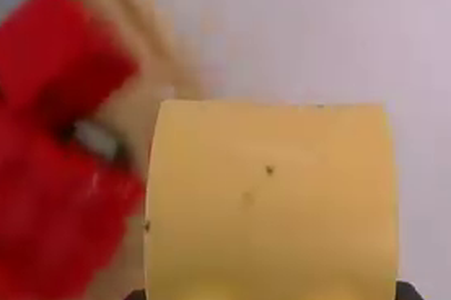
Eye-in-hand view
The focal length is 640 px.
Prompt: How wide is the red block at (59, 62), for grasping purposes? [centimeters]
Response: ~3.8 cm

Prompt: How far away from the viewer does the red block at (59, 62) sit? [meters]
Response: ~0.192 m

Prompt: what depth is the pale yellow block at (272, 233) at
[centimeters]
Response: ~7.9 cm

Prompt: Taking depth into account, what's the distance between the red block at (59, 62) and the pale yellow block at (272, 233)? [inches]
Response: ~5.2 in

